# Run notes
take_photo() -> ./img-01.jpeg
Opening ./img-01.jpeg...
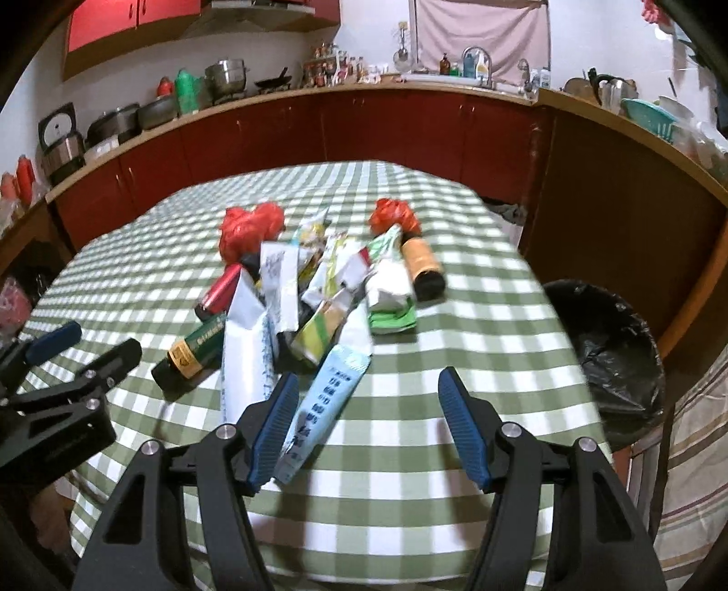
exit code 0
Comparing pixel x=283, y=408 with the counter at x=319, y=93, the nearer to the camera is pixel x=283, y=408.
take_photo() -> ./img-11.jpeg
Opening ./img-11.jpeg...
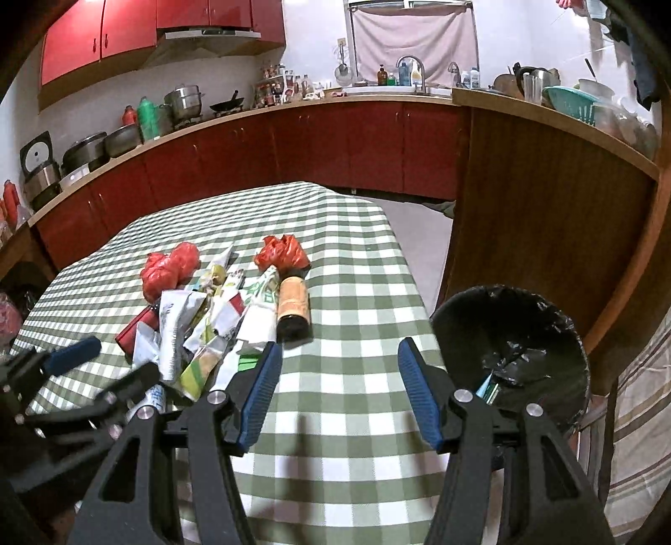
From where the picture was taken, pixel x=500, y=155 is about 16.8 inches away.
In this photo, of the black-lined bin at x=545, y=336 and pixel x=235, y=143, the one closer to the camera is the black-lined bin at x=545, y=336.
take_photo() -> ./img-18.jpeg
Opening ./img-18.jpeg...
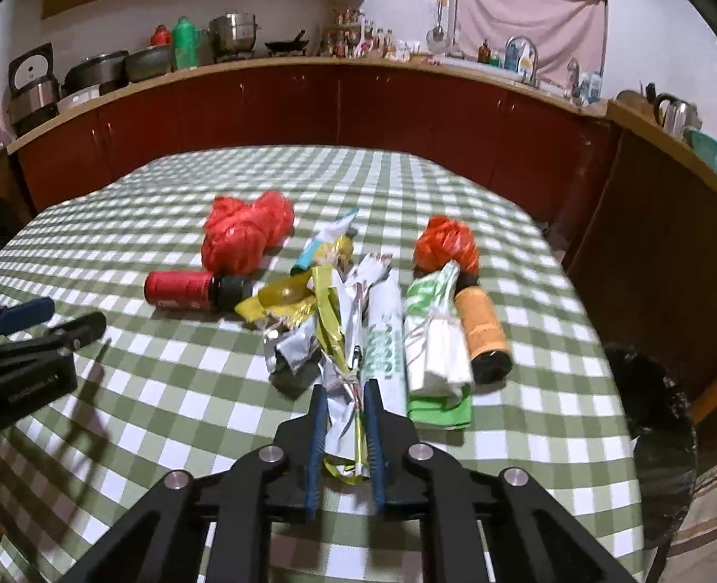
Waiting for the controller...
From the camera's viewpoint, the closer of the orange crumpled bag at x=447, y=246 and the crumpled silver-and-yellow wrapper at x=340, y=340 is the crumpled silver-and-yellow wrapper.
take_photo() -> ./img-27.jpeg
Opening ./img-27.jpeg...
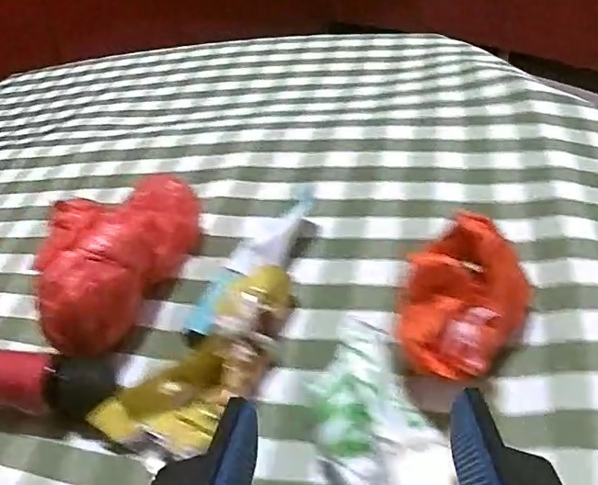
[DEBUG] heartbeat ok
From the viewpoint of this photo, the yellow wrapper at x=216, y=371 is 7.0 inches away.
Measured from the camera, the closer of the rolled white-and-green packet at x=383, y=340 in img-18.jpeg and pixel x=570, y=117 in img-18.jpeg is the rolled white-and-green packet at x=383, y=340 in img-18.jpeg.
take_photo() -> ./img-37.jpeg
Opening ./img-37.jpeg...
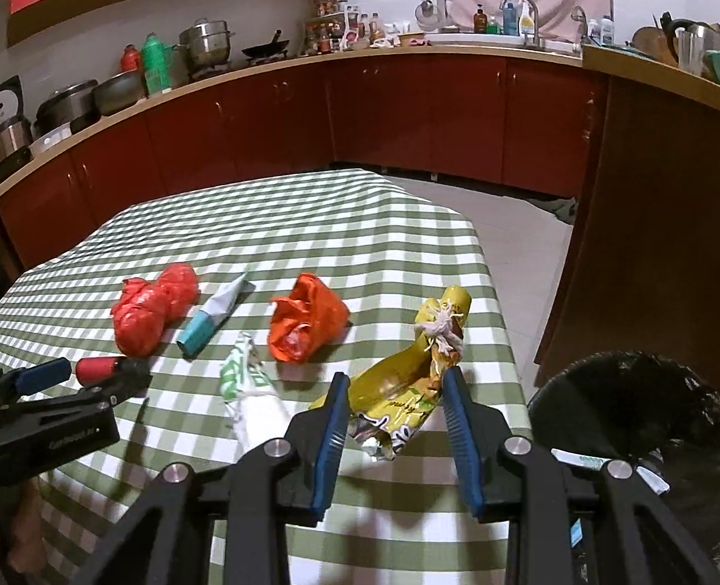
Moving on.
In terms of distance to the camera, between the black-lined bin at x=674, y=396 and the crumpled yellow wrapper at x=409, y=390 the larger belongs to the black-lined bin.
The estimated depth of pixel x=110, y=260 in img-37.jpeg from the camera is 14.7 inches.
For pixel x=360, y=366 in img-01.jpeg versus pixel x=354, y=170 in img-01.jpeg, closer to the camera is pixel x=360, y=366 in img-01.jpeg.
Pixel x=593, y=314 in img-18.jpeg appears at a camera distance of 21.8 inches.
